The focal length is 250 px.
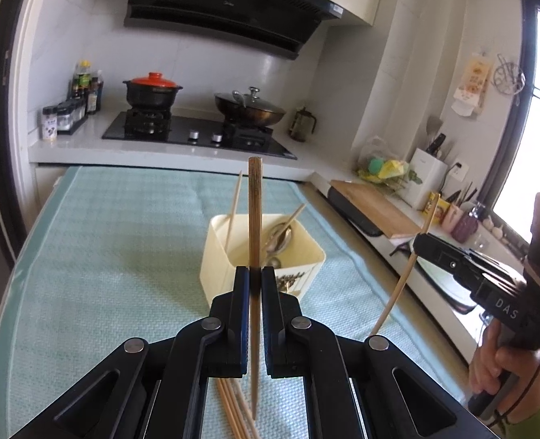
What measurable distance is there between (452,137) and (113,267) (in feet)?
4.436

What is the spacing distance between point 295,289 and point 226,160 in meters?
0.544

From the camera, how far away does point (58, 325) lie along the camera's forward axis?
0.799 ft

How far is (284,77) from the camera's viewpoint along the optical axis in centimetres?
124.8

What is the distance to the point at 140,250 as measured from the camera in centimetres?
43.6

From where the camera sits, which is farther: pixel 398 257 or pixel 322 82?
pixel 322 82

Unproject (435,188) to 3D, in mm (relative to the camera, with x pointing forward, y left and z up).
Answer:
(964, -766, 134)

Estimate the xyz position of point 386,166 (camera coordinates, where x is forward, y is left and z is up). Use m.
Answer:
(0.964, -0.499, 0.217)

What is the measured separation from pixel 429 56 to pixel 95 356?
146.1 centimetres

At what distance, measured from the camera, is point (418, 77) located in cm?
87.9

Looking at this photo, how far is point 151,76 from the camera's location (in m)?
0.775

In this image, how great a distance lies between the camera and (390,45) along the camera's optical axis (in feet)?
2.722

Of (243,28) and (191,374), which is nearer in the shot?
(191,374)

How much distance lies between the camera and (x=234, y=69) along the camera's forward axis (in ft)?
3.705

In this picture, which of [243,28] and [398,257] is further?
[243,28]

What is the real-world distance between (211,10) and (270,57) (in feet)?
1.463

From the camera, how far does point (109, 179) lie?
1.929ft

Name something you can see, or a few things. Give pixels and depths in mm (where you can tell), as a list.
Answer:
- dark-tipped chopstick (255, 226)
- cream utensil holder (214, 262): 359 mm
- teal table mat (101, 266): 364 mm
